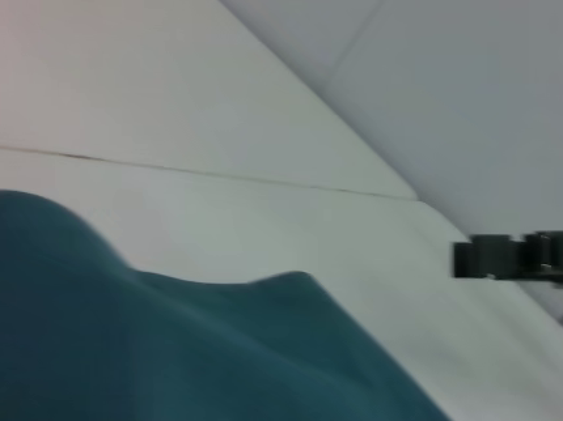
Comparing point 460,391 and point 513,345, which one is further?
point 513,345

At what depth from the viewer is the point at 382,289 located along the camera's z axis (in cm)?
56.1

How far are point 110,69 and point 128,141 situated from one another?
110mm

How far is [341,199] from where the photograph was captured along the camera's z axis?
2.217 feet

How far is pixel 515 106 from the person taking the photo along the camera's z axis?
0.798 metres

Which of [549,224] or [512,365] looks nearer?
[512,365]

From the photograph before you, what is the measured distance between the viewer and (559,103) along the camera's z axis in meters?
0.772

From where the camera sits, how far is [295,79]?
936mm

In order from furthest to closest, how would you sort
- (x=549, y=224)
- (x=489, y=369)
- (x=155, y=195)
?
(x=549, y=224) > (x=489, y=369) > (x=155, y=195)

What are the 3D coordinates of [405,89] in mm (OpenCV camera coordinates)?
(135, -133, 872)

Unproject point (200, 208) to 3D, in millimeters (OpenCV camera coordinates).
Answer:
(-50, -1, 496)

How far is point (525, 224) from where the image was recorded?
2.590 ft

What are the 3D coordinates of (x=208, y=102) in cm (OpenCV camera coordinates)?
(-6.1, -9.0, 67.5)

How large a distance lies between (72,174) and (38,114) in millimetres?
58

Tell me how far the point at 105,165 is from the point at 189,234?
6.4 cm

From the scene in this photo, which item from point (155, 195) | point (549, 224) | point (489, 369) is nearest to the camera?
point (155, 195)

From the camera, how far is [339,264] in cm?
55.4

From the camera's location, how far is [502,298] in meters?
0.716

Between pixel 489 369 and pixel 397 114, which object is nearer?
pixel 489 369

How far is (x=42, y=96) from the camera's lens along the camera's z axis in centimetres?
49.6

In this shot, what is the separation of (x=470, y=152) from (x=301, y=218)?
309mm

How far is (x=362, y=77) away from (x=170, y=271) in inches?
21.42

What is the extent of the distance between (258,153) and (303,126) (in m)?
0.152
